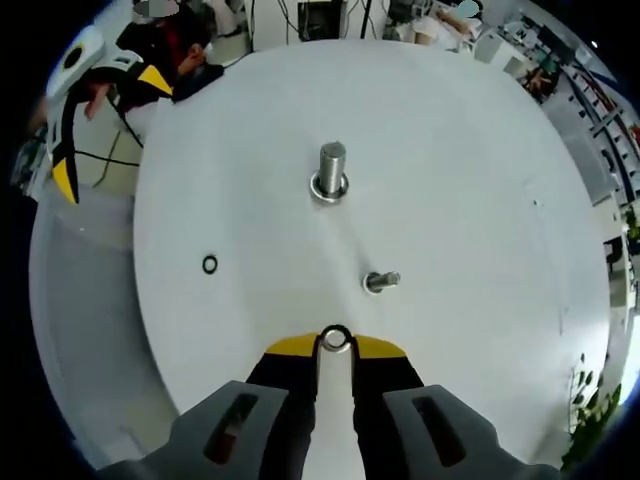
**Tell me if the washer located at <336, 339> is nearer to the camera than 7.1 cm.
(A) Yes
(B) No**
B

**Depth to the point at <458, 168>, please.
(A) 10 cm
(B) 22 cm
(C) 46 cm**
B

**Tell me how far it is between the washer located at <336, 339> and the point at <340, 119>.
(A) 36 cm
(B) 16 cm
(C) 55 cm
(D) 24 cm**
D

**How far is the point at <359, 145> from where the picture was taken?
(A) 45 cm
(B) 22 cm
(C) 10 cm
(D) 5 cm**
B

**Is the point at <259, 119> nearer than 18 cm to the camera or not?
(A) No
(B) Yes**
A

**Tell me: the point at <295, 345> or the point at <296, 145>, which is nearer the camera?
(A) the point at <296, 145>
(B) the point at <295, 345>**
B

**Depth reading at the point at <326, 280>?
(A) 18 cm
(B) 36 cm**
A

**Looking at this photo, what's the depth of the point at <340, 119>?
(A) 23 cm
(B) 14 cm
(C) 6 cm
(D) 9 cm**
A

